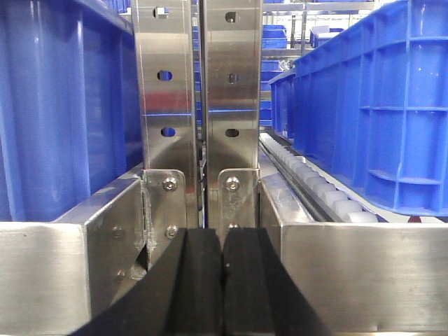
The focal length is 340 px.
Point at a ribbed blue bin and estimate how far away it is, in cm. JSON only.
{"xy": [378, 105], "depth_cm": 26.9}
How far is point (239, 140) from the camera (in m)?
0.306
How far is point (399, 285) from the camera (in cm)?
20.3
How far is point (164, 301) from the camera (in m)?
0.072
